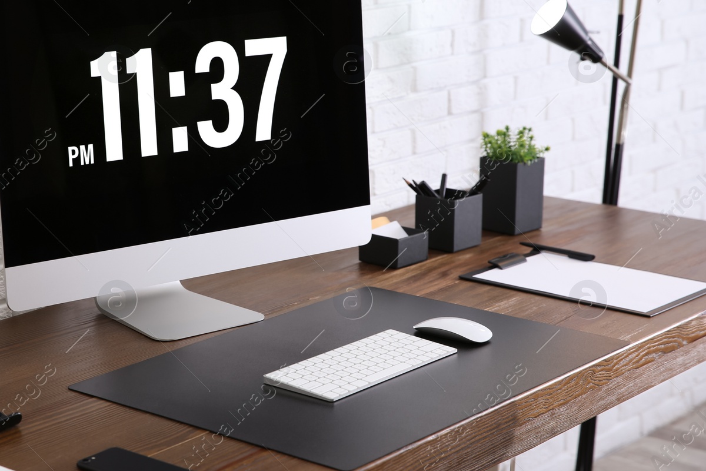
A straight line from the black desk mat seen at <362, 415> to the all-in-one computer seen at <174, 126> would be fifty-three centimetres long.
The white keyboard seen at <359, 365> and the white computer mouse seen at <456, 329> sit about seventeen centimetres from each other.
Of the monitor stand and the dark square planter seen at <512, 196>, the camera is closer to the monitor stand.
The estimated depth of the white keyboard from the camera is one hundred eighty-one centimetres.
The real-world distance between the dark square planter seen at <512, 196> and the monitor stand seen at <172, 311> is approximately seventy-two centimetres.
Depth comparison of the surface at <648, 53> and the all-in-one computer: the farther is the surface at <648, 53>.
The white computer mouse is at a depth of one hundred ninety centimetres.
